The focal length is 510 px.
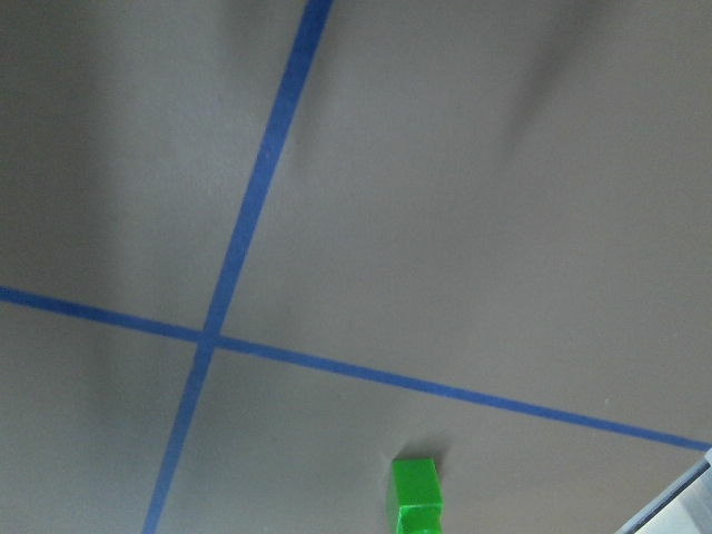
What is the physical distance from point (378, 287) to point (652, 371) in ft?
0.683

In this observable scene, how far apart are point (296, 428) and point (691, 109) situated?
29.6 centimetres

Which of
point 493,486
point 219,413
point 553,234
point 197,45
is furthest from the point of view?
point 493,486

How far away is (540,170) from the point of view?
0.856 ft

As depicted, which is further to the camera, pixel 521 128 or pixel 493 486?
pixel 493 486

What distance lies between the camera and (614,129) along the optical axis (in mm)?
252

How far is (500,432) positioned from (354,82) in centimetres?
27.1

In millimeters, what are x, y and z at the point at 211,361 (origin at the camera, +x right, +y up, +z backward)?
(-88, -58, -311)

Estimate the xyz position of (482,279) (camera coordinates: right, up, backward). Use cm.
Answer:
(7.2, -0.8, -29.6)

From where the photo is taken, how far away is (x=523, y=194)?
26.7 cm

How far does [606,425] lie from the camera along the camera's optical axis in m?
0.381

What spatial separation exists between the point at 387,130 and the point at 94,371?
222 mm

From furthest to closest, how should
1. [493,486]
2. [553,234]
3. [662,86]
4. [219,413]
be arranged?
[493,486]
[219,413]
[553,234]
[662,86]

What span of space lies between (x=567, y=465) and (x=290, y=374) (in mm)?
240

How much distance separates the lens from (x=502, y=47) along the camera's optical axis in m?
0.226

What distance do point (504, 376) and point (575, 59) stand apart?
20.0 centimetres

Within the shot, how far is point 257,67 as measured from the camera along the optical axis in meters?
0.221

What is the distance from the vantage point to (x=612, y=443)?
1.291ft

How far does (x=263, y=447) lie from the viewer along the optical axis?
36.0cm

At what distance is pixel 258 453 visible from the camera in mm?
363

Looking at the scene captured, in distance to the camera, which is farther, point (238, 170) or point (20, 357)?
point (20, 357)

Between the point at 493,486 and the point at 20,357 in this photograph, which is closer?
the point at 20,357

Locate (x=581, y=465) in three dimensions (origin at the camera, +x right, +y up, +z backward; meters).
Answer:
(0.177, -0.158, -0.406)
